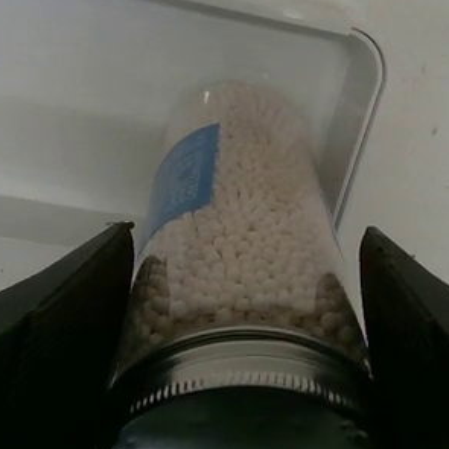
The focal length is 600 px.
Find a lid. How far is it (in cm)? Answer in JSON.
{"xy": [245, 437], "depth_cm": 10.3}
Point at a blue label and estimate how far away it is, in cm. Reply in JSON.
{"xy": [184, 175], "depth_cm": 17.2}
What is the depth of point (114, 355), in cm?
12.3
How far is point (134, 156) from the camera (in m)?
0.245
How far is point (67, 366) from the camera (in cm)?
9.9
